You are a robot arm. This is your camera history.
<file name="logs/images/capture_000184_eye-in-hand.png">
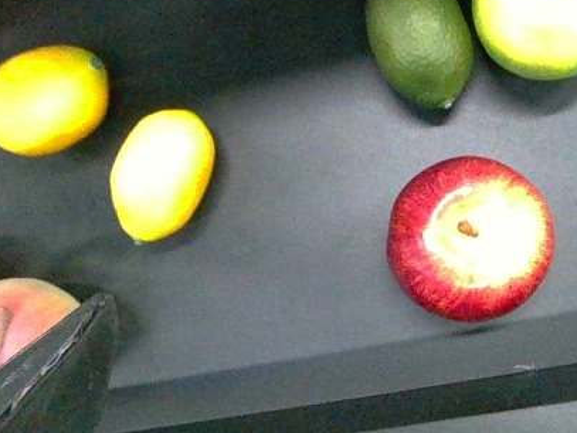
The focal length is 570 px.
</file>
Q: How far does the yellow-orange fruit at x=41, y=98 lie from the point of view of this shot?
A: 0.352 meters
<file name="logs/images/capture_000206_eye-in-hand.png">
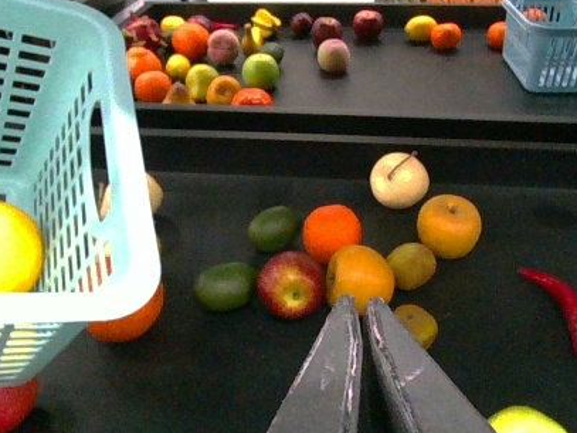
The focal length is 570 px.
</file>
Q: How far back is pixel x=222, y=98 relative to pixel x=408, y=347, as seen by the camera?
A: 1.113 meters
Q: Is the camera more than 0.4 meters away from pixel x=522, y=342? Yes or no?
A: yes
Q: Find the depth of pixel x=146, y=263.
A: 0.335 meters
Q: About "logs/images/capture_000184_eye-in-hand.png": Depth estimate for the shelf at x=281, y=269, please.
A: 0.352 meters
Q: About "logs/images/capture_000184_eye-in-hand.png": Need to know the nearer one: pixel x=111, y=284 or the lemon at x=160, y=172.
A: the lemon at x=160, y=172
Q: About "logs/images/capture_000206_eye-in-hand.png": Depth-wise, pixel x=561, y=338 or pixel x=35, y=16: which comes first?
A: pixel x=35, y=16
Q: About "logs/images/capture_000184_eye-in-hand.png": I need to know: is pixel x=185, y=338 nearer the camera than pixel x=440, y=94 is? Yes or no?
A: no
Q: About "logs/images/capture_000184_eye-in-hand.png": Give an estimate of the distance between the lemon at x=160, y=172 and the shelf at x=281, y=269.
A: 0.093 meters
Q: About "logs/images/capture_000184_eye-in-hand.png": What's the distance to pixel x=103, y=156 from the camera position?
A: 0.393 meters
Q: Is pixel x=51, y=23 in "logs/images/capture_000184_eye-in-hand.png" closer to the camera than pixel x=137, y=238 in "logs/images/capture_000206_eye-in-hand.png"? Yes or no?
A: no
